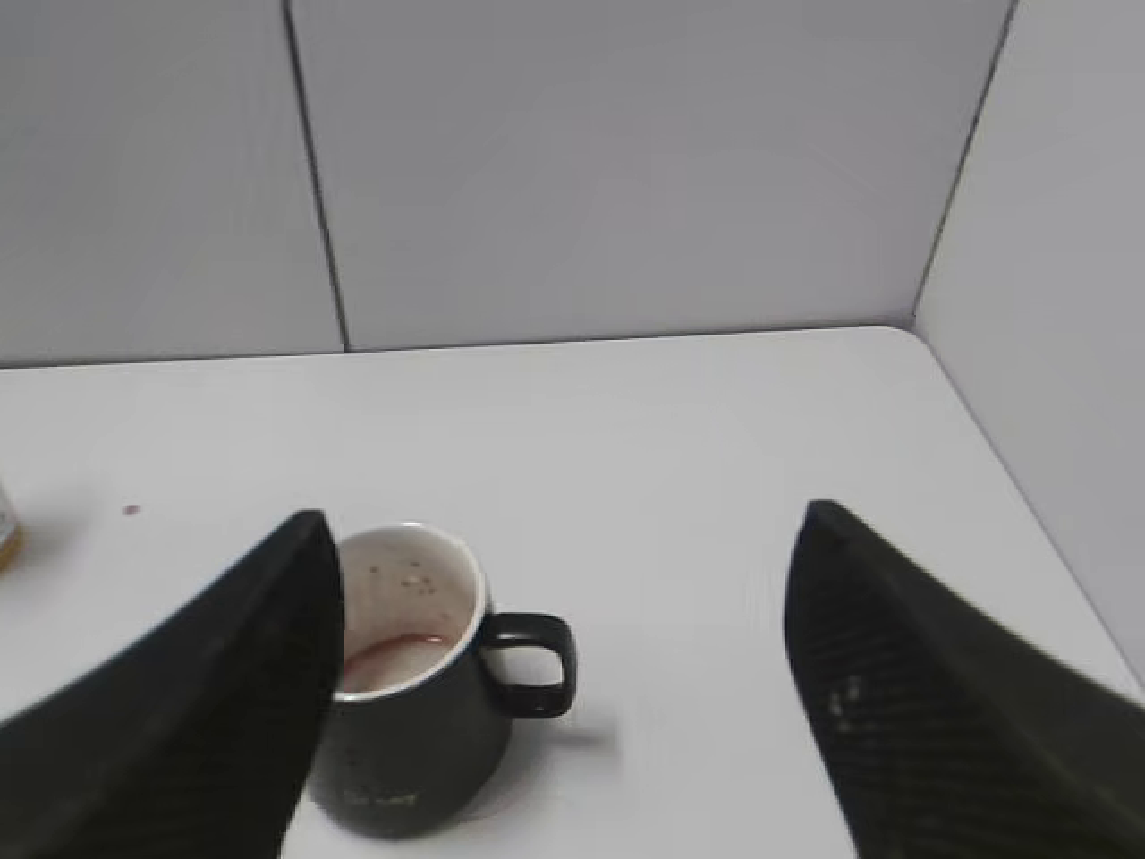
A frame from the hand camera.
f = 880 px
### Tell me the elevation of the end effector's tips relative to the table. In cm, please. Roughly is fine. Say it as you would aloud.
Twenty-five centimetres

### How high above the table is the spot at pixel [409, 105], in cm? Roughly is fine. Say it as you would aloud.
Seventeen centimetres

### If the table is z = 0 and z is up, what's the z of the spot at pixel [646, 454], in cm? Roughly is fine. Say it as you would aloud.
Zero centimetres

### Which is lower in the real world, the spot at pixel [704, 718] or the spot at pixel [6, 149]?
The spot at pixel [704, 718]

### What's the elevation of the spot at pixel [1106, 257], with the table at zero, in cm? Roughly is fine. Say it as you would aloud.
Fourteen centimetres

